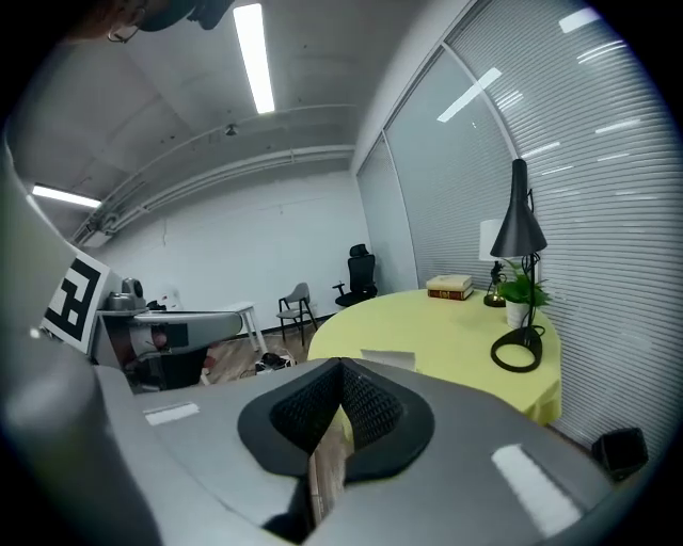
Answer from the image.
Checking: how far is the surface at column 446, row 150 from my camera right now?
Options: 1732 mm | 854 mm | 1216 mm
854 mm
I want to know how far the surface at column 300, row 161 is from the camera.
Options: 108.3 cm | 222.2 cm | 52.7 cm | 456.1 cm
222.2 cm
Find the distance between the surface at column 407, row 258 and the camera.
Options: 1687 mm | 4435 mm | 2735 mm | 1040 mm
1687 mm
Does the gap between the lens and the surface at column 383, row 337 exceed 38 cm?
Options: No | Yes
Yes
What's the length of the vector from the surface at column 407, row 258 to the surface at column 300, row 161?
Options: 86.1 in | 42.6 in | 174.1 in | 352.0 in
86.1 in
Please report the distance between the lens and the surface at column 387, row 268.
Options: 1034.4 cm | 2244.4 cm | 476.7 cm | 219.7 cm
219.7 cm
